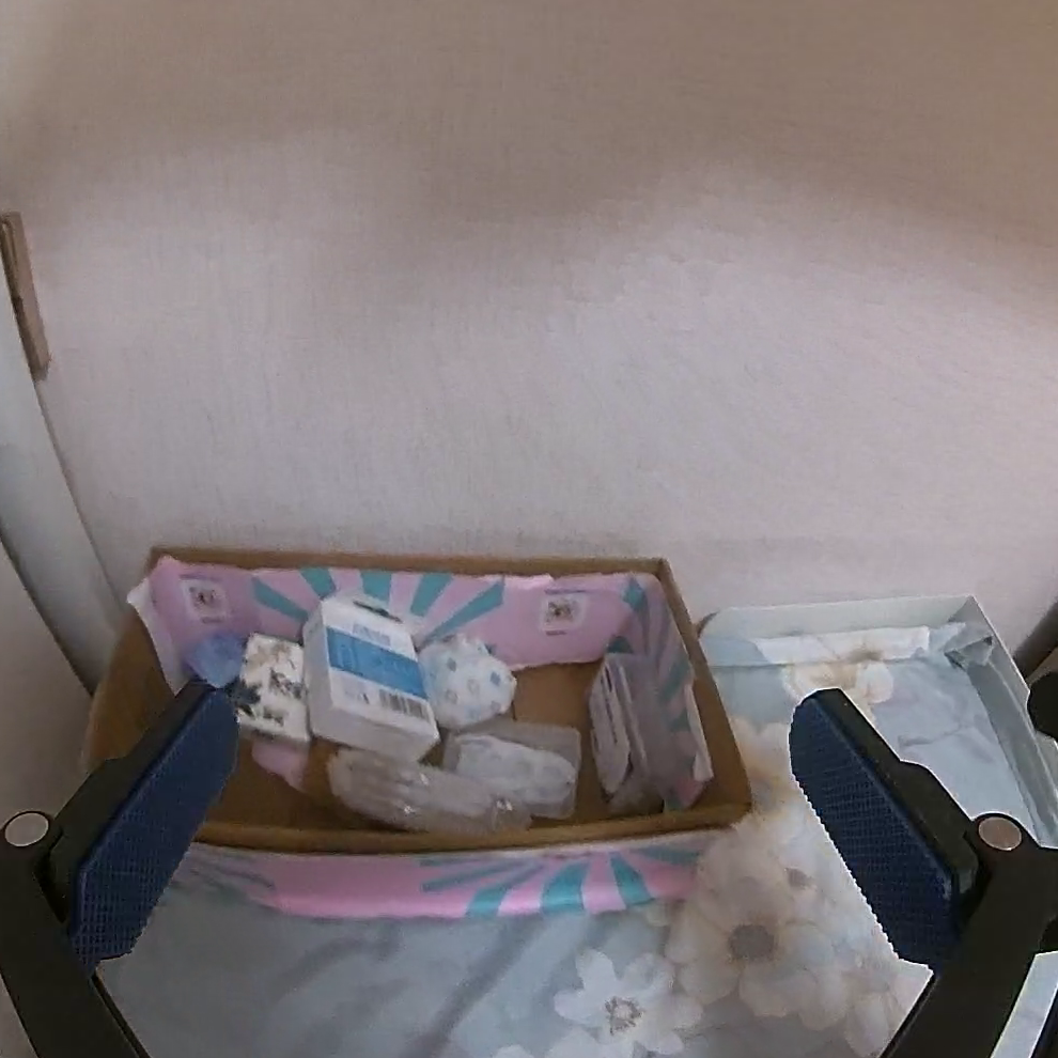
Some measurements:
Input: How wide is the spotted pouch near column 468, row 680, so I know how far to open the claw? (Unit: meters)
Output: roughly 0.052 m
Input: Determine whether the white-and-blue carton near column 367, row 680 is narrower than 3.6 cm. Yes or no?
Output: no
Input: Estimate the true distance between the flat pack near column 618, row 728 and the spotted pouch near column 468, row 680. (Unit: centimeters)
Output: roughly 9.7 cm
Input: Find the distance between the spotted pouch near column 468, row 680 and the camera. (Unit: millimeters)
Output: roughly 387 mm
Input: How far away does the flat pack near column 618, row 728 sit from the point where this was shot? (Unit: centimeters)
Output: roughly 39.1 cm
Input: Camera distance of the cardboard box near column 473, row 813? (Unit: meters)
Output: roughly 0.349 m
